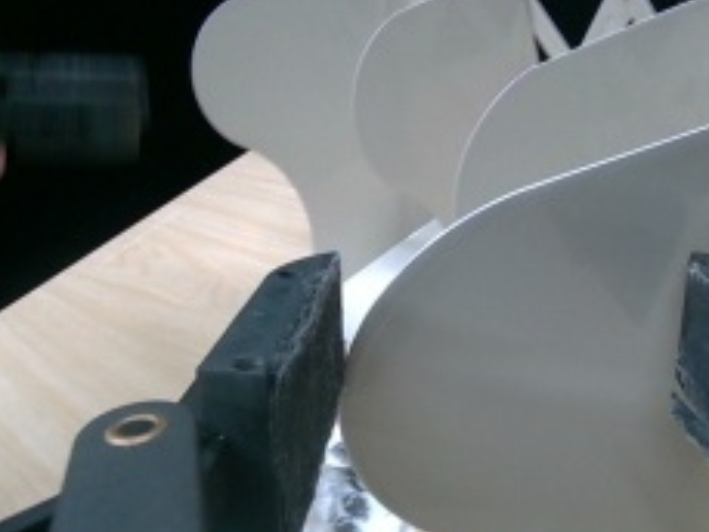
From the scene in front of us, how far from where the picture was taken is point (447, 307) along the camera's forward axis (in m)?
0.103

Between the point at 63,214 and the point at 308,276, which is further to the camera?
the point at 63,214

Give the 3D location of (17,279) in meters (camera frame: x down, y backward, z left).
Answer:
(0.023, -1.258, 0.574)

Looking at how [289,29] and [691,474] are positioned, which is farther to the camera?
[289,29]

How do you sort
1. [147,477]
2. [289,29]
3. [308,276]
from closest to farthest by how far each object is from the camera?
[147,477], [308,276], [289,29]

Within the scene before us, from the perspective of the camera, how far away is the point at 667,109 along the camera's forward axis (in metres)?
0.187

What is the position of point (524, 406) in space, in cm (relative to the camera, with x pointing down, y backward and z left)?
(2.4, -11.0, -2.9)

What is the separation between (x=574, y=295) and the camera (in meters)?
0.101

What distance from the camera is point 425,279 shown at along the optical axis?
0.332 feet

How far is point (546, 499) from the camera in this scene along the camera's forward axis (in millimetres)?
119

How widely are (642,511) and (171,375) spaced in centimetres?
32.5

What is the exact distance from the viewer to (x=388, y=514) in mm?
267

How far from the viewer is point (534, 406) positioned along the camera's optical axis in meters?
0.110

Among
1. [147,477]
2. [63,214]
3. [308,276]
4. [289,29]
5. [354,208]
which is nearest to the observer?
[147,477]

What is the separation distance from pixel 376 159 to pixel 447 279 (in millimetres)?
210

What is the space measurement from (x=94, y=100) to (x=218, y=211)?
32.1cm

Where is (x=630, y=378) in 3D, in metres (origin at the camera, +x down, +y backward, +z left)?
(0.019, -0.107, -0.046)

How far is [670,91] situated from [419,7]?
5.22 inches

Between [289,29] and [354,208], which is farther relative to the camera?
[354,208]

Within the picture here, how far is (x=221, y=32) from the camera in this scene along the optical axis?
34.6 centimetres

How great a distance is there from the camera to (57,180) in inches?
49.54

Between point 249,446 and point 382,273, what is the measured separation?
0.339 meters

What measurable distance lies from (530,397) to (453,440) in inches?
0.61
